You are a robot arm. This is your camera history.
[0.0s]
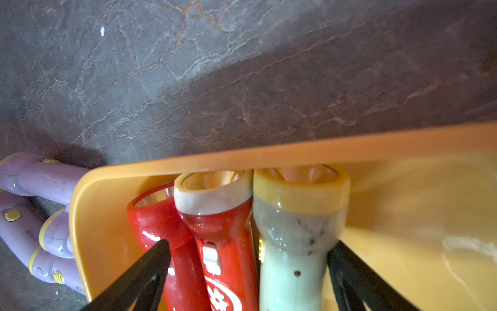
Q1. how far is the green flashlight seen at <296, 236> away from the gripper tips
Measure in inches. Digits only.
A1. 1.4

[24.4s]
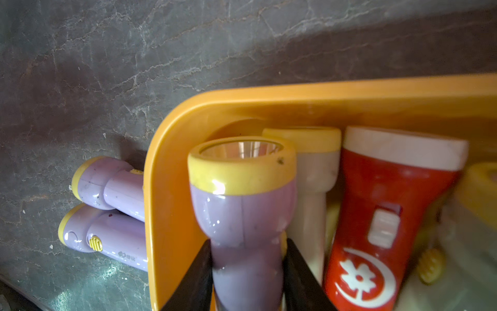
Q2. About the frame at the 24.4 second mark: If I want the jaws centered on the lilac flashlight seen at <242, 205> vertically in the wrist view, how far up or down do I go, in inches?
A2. up: 1.7

